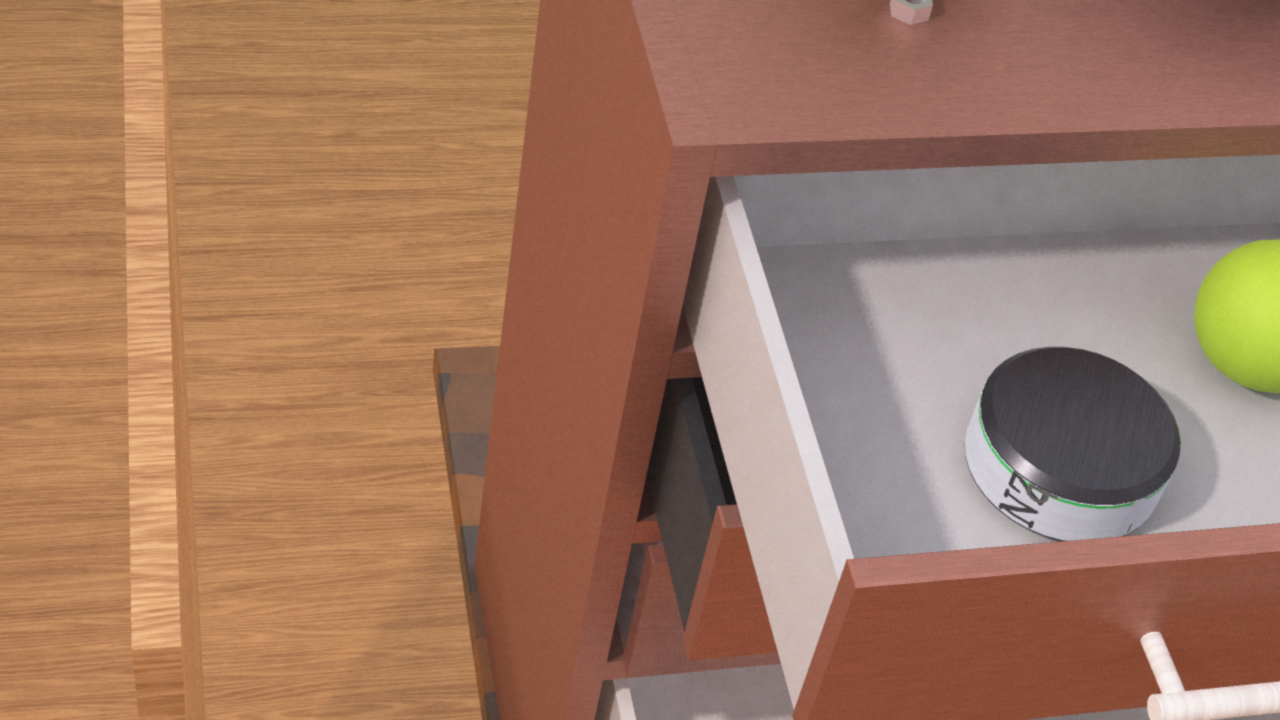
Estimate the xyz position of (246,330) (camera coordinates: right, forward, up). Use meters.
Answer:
(-0.534, 2.743, 0.040)

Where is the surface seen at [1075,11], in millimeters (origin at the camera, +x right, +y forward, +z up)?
(190, 880, 152)

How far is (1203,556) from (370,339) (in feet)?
6.984

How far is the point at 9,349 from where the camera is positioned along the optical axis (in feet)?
8.753

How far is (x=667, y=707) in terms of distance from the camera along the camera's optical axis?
3.918 ft

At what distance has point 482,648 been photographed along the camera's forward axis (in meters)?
1.377

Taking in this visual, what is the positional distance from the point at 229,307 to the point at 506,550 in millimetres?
1584

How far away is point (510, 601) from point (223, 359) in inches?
59.98

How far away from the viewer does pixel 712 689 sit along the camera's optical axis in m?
1.207

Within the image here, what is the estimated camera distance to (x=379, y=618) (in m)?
2.464

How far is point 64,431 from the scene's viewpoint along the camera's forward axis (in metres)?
2.590

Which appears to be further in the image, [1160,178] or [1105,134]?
[1160,178]

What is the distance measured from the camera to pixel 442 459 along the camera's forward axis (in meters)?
2.640

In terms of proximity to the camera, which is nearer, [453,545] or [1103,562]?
[1103,562]

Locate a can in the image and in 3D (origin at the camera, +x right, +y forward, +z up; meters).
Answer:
(1071,444), at (0.177, 0.827, -0.035)

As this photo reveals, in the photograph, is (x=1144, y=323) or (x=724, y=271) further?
(x=1144, y=323)

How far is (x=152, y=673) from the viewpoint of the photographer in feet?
2.804

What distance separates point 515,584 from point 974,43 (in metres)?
0.520
